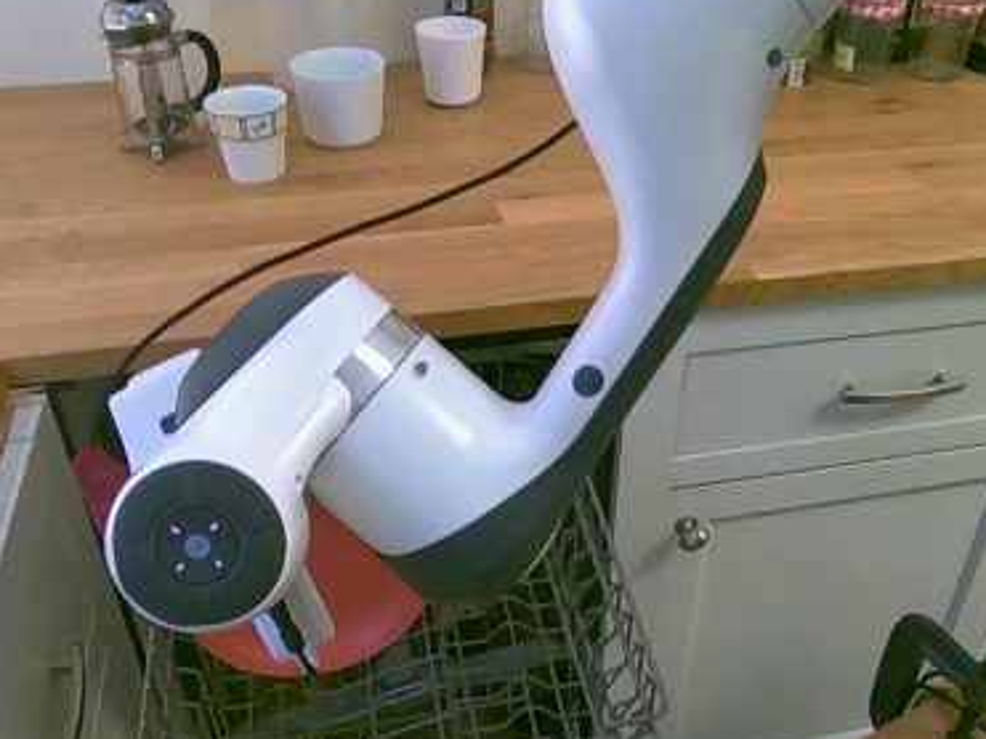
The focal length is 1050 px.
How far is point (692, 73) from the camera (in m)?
0.392
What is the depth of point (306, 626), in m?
0.602
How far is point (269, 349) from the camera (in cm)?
46.1
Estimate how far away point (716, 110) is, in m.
0.401
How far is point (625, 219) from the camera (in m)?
0.431
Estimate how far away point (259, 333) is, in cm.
46.4
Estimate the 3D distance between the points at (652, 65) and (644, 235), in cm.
6.8
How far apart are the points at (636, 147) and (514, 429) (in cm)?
14.4
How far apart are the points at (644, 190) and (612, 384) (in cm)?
8.6
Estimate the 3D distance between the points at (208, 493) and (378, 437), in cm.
8.1
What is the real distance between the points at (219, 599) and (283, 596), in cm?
17.6
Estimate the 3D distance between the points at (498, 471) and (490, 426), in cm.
2.4
